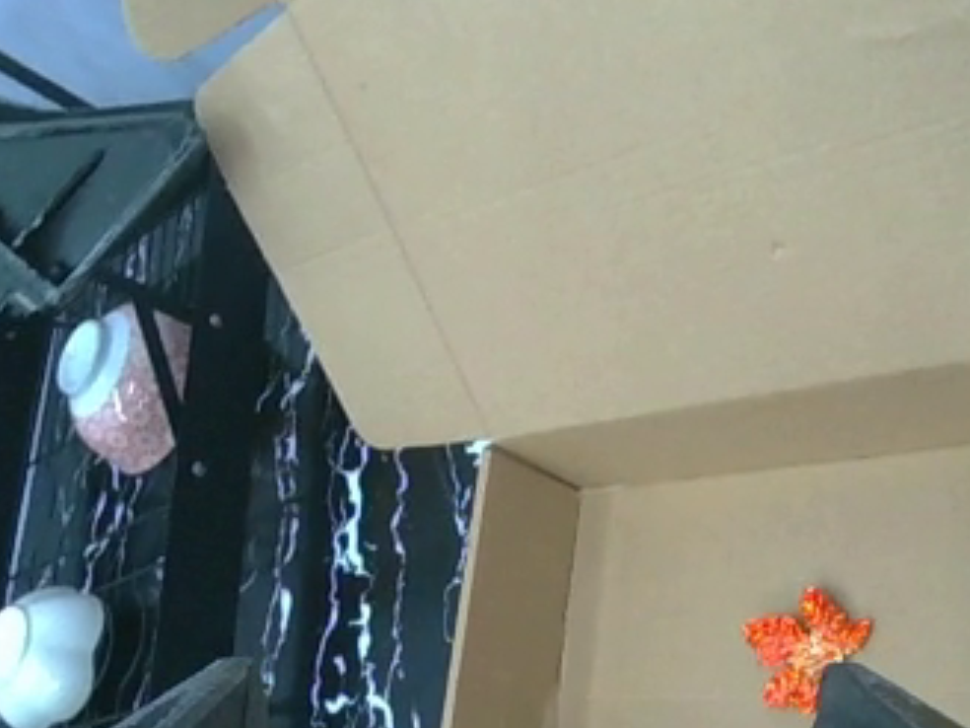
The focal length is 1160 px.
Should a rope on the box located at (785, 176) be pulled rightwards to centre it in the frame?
no

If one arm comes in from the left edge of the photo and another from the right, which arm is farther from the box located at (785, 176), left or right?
left

